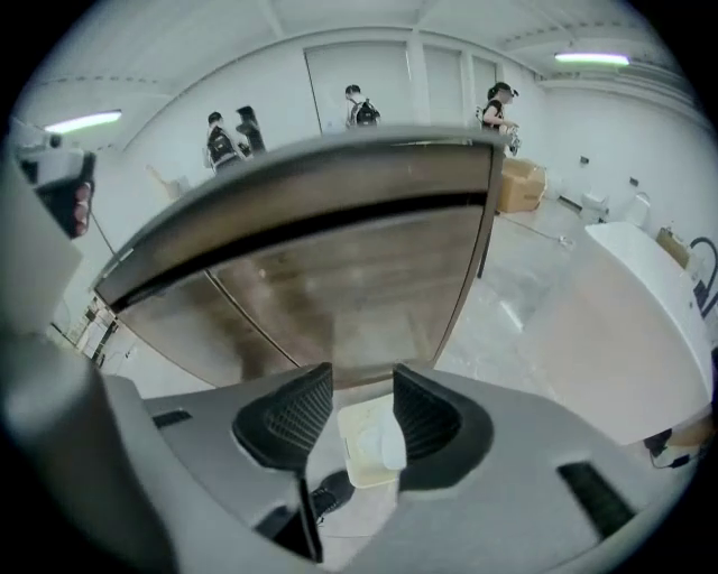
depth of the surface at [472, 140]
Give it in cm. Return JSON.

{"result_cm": 12.9}

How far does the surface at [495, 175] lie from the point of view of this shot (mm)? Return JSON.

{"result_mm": 154}

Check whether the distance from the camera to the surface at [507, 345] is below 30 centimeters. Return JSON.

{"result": false}

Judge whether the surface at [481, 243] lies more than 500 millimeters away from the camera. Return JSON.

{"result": false}

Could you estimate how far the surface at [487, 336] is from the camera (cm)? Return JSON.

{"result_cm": 67.8}

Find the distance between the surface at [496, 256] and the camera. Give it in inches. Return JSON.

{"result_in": 42.8}

